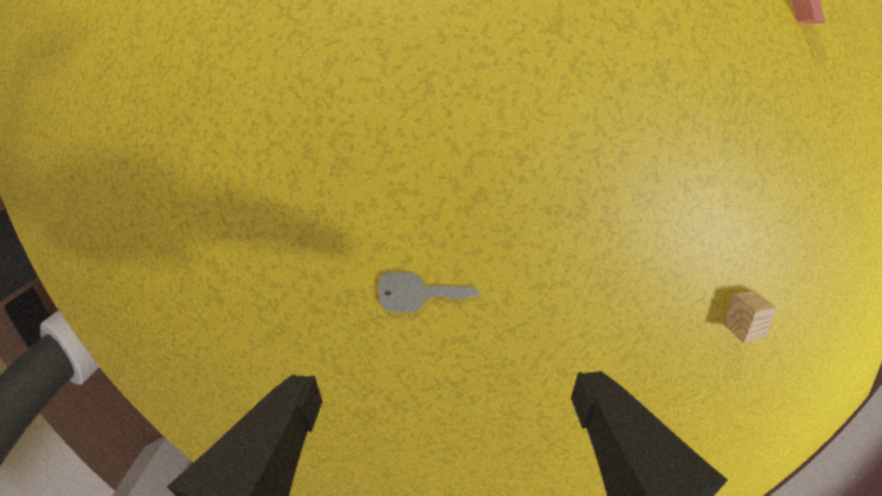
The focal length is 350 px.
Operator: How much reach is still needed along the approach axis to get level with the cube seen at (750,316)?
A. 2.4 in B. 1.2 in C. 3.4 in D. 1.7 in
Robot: A
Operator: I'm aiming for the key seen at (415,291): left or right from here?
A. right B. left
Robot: B
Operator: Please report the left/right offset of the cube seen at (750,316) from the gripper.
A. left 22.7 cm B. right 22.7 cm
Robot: B
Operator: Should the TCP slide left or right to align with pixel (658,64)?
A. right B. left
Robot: A
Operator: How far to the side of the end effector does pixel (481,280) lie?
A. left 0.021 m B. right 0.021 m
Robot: B
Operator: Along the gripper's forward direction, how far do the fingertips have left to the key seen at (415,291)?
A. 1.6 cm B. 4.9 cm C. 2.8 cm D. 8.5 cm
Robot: D
